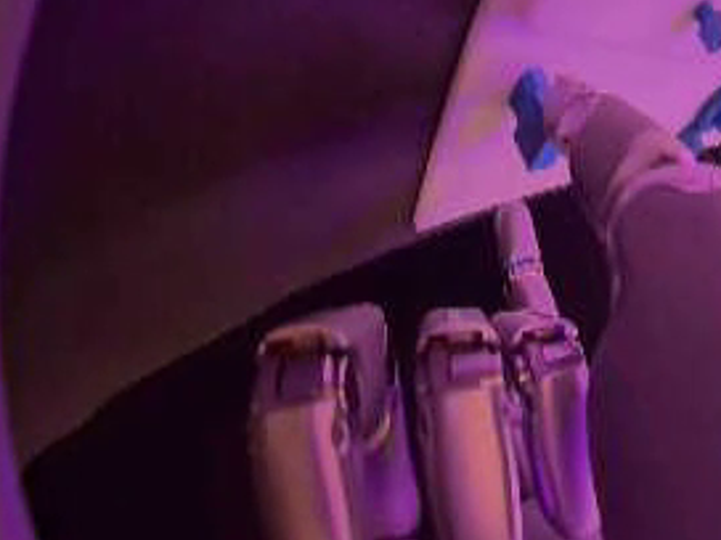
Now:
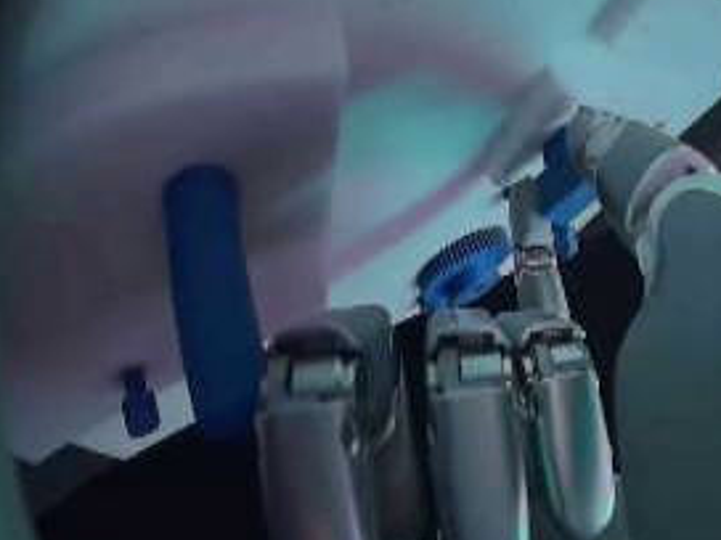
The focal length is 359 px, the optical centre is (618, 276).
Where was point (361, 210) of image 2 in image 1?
out of view
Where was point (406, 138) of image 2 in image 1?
out of view
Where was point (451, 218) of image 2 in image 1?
out of view
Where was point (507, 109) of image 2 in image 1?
out of view
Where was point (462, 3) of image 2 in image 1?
out of view
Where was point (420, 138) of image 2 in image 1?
out of view
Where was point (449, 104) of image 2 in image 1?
out of view
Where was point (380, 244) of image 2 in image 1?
out of view
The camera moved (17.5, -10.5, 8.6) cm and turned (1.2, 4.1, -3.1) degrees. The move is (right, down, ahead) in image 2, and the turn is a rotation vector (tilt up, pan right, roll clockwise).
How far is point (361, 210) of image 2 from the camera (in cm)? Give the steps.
Match in image 1: out of view, so can't triangulate
Estimated depth ≈ 10.7 cm
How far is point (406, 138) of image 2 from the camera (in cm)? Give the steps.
Match in image 1: out of view, so can't triangulate
Estimated depth ≈ 9.6 cm
